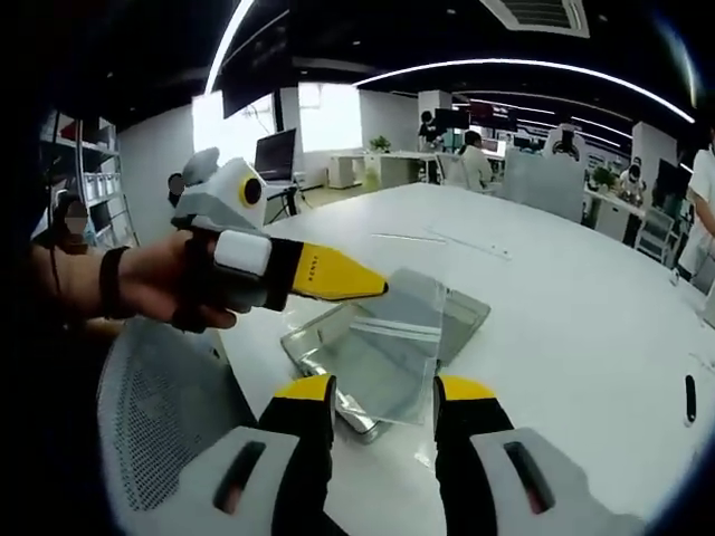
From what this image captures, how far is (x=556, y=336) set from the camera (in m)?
0.285

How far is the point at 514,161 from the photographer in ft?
3.100

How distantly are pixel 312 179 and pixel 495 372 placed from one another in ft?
15.947

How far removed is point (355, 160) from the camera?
14.135 feet

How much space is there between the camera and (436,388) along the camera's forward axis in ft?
0.332

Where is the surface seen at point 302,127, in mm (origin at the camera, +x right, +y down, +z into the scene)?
(-1458, -2839, 3833)

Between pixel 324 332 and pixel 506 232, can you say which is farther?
pixel 506 232

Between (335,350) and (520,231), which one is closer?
(335,350)

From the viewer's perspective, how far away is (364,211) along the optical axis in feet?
2.750

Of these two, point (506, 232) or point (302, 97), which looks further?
point (302, 97)

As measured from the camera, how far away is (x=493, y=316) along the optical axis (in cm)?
34.5

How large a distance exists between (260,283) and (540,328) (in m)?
0.388

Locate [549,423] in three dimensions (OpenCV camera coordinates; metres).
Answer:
(0.201, 0.177, 0.175)

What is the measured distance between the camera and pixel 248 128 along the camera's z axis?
3027 mm

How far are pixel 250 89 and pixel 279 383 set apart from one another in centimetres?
104.2

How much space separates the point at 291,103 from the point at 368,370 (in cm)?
494.9

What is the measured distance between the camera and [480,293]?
1.314ft
